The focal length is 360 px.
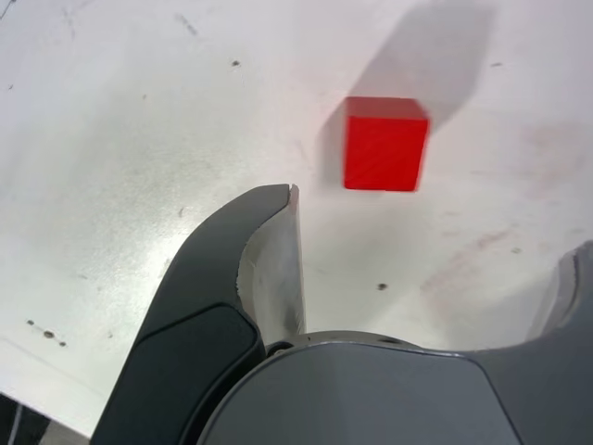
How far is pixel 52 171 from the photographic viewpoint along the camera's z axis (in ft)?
0.833

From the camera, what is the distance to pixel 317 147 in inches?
8.88

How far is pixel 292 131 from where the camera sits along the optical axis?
0.725ft

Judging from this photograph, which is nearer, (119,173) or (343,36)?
(343,36)

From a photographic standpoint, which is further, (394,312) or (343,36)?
(394,312)

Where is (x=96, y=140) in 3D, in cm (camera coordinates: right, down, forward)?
(-13.0, -5.5, 23.7)

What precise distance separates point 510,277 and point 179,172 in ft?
0.820

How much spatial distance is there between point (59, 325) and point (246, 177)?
0.857 ft

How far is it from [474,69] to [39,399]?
0.555 m

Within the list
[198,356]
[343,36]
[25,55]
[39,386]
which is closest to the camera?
[198,356]

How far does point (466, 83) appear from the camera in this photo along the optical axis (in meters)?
0.197

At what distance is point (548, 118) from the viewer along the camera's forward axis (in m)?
0.202

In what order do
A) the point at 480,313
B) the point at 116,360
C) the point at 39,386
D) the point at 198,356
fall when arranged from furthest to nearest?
1. the point at 39,386
2. the point at 116,360
3. the point at 480,313
4. the point at 198,356

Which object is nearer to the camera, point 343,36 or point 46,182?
point 343,36

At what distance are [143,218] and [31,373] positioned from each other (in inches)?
11.20

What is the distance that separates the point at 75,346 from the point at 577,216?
44.9 centimetres

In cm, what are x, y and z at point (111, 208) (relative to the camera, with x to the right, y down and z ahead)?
(-13.5, -1.1, 26.7)

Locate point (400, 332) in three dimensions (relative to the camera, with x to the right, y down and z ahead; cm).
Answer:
(9.1, 9.3, 30.8)

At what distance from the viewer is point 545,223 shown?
0.238 meters

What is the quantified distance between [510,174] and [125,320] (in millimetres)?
335

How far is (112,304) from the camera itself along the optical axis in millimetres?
326

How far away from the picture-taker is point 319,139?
0.222m

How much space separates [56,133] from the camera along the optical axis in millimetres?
238
